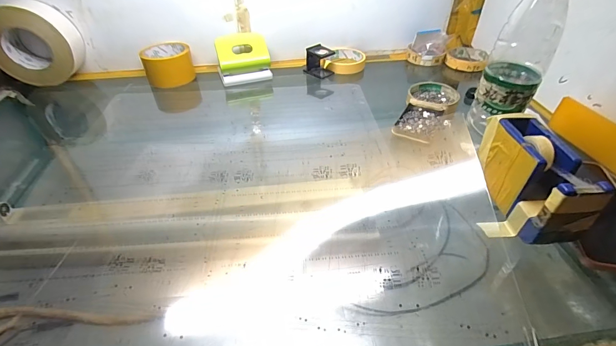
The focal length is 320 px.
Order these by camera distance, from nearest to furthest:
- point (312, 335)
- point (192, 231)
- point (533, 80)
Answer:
point (312, 335) < point (192, 231) < point (533, 80)

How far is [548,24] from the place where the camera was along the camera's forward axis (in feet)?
1.166

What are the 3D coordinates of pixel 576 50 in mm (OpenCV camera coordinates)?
(405, -184, 482)

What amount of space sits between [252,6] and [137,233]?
50.5cm

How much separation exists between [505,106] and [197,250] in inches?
15.14

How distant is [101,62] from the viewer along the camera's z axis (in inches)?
26.27

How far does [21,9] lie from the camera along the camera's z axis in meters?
0.552

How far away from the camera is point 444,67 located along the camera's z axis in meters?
0.714

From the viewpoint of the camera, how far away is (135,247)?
0.331m

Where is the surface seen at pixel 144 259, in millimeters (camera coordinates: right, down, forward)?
(-164, 87, 321)

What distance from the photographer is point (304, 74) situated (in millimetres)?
683

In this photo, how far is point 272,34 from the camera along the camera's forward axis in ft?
2.244

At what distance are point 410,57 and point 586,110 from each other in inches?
13.69

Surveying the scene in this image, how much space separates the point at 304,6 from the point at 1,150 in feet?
2.348

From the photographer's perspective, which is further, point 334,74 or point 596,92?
point 334,74

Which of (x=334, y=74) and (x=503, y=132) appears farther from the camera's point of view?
(x=334, y=74)

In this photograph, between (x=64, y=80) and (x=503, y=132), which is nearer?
(x=503, y=132)

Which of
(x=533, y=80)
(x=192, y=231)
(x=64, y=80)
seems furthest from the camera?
(x=64, y=80)

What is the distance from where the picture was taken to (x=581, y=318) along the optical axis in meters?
0.460

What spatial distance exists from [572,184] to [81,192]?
958mm

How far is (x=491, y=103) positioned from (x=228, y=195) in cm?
33.8

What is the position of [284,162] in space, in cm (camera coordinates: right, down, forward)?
(-3.0, -1.4, 40.1)

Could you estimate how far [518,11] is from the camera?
0.353 metres
